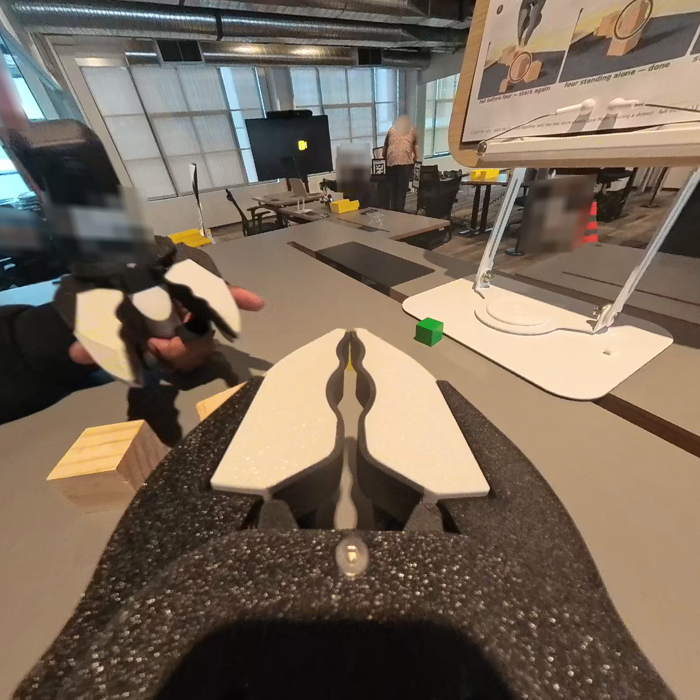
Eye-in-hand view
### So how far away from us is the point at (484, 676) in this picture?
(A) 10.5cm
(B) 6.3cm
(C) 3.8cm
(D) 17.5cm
C

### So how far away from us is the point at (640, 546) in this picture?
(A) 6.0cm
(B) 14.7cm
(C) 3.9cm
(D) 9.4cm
B

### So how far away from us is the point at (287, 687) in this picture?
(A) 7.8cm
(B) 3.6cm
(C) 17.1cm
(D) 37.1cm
B

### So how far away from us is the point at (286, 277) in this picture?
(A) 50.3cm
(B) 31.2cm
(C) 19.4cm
A

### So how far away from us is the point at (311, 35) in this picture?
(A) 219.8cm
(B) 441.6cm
B

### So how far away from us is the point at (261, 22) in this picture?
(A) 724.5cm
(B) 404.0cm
B

